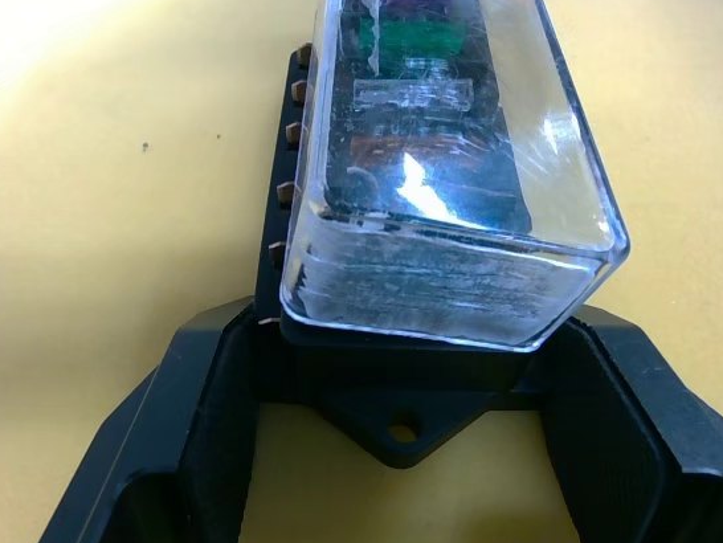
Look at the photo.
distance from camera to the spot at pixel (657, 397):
0.064 meters
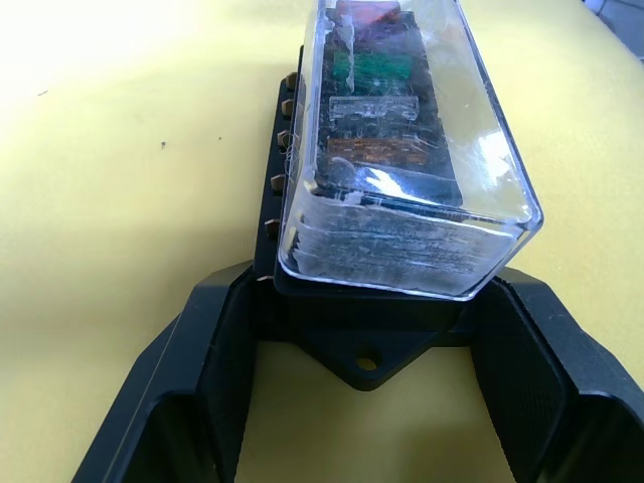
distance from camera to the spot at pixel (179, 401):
0.057 meters
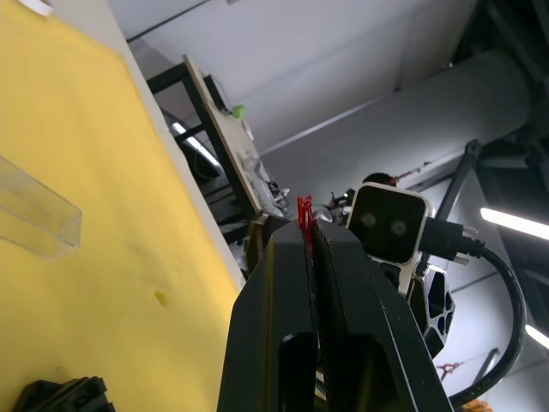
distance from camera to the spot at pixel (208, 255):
0.553 meters
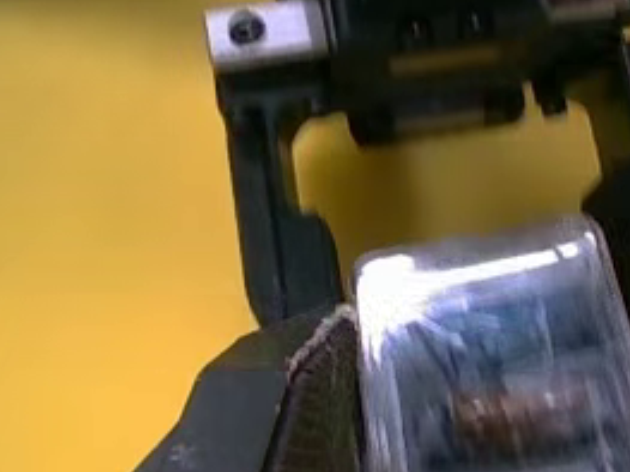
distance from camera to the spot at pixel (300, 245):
0.162 meters
